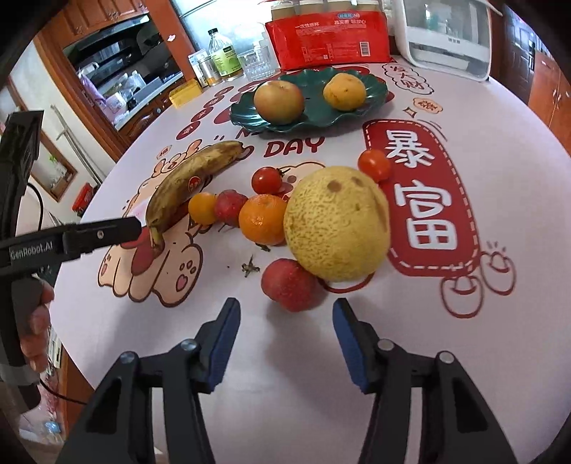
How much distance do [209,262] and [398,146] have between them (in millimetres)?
224

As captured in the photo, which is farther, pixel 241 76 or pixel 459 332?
pixel 241 76

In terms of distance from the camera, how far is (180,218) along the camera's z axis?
223mm

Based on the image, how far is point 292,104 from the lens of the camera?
0.22 meters

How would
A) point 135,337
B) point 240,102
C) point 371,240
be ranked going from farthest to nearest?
point 240,102
point 135,337
point 371,240

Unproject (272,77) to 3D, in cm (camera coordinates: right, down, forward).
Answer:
(-3.4, -40.8, 41.6)

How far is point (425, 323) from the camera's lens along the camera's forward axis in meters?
0.11

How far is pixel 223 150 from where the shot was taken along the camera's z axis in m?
0.23

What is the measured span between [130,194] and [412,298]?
422 millimetres

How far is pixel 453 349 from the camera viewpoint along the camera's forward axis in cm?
9.8

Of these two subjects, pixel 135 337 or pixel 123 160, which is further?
pixel 123 160

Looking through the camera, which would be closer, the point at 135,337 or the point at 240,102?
the point at 135,337

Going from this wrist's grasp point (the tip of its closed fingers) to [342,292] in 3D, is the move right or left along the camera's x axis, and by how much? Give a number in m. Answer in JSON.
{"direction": "right", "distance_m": 0.036}

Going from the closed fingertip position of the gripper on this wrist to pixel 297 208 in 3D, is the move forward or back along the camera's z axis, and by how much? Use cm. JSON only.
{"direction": "back", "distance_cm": 2.7}

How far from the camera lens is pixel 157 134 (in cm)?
43.3

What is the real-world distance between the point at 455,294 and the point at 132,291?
0.30 metres

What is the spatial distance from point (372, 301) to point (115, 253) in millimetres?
312

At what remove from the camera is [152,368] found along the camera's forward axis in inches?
2.46

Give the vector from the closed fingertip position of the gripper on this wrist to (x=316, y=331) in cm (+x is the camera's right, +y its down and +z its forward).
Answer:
(1.8, 1.9, 0.3)

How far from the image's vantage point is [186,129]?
371 millimetres

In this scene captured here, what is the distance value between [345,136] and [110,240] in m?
0.25

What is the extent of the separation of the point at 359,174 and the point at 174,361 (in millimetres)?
119

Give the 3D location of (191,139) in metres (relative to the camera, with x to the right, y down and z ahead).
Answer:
(-0.170, -0.191, 0.331)

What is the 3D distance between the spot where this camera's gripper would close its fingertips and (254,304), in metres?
0.03

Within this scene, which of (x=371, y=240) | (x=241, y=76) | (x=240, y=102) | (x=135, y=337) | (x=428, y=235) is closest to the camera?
(x=371, y=240)

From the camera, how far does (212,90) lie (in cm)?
50.7

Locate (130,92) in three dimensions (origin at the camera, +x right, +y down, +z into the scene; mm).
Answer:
(-1122, -1106, 967)
